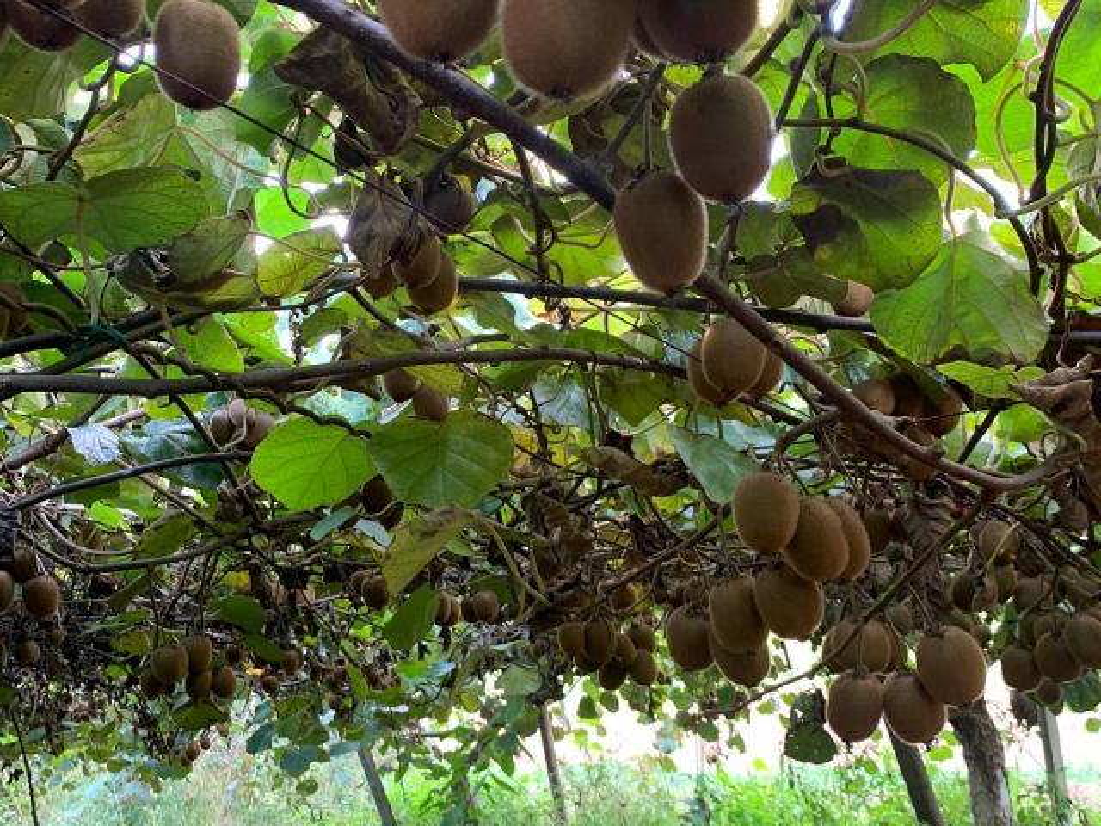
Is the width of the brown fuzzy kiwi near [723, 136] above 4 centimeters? yes
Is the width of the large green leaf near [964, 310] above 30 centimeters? no
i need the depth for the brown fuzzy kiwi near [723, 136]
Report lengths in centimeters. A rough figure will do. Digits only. 81
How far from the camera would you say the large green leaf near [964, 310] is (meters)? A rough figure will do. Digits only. 1.10
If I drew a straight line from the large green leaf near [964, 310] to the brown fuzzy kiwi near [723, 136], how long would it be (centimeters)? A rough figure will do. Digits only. 35
